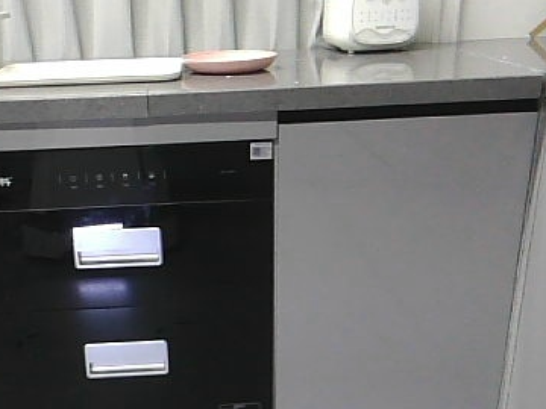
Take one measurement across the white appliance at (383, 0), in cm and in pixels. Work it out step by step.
True span ~ 20.9 cm
Edges: (325, 0), (419, 0)
Span in the image = 419 - 325 = 94 px
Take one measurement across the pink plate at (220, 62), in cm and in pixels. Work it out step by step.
True span ~ 17.8 cm
Edges: (184, 62), (273, 62)
Span in the image = 273 - 184 = 89 px
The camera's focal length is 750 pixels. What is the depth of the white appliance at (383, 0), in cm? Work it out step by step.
Depth = focal length * true span / span in the image = 750 * 20.9 / 94 = 166.8 cm
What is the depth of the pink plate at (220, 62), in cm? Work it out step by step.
Depth = focal length * true span / span in the image = 750 * 17.8 / 89 = 150.0 cm
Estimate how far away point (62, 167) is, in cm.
134.4
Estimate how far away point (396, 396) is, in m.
1.56
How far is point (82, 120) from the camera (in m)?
1.31
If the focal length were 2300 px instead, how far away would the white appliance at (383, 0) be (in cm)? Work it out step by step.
Depth = focal length * true span / span in the image = 2300 * 20.9 / 94 = 511.4 cm
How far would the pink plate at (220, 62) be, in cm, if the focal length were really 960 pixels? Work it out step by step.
Depth = focal length * true span / span in the image = 960 * 17.8 / 89 = 192.0 cm
